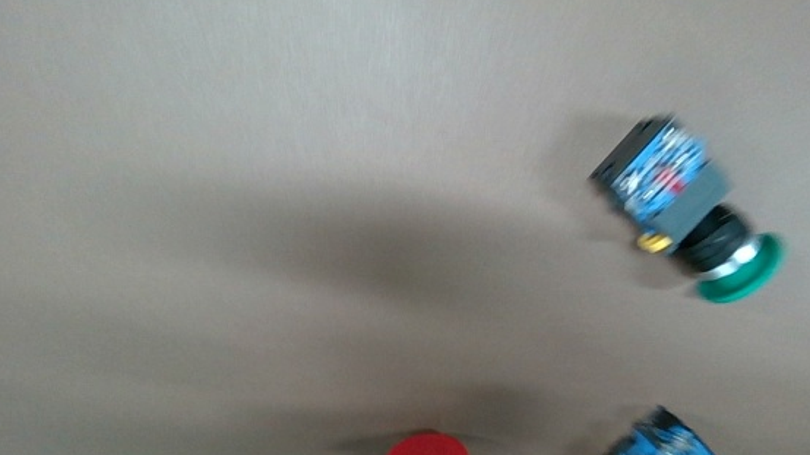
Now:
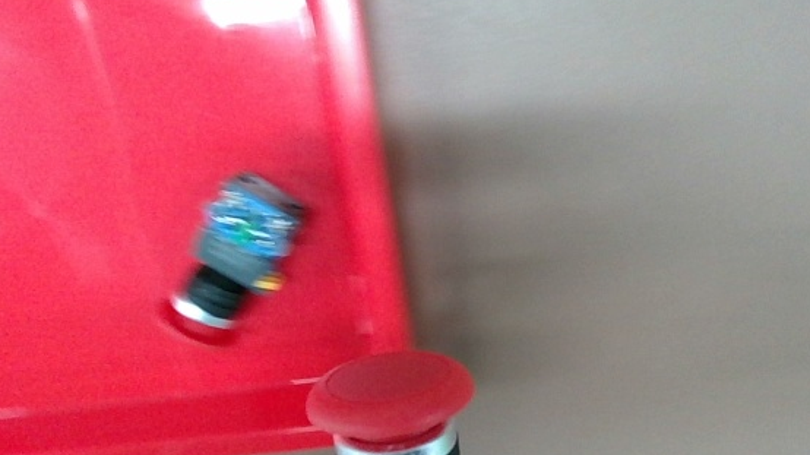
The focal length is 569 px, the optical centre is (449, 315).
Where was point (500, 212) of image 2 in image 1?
out of view
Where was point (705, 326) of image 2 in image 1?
[197, 402]
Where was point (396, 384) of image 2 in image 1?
moved
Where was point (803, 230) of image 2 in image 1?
[319, 322]
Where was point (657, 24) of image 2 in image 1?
[157, 23]
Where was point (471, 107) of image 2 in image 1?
out of view
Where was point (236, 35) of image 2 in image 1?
out of view
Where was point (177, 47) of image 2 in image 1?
out of view
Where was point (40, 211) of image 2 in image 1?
out of view
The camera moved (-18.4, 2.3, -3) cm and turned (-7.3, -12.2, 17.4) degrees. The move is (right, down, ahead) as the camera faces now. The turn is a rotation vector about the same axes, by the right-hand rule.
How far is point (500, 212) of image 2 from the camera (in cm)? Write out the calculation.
Same point in image 1: out of view, so can't triangulate
Depth by eye ≈ 27.5 cm
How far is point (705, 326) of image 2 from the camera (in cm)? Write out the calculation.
Same point in image 1: (197, 402)
Lens distortion: small
Corrected for the turn = (197, 402) rotated by (7.3, 12.2, -17.4) degrees = (356, 375)
Disparity in x = 356 - 705 = -349 px
Pixels from centre = 356 - 449 = -93 px
Depth = (focal length * move right - pixels from centre * move ahead) / disparity = (569 * (-18.4) - (-93) * (-3)) / (-349) = (-10469.6 - 279) / (-349) = -10748.6 / (-349) = 30.8 cm
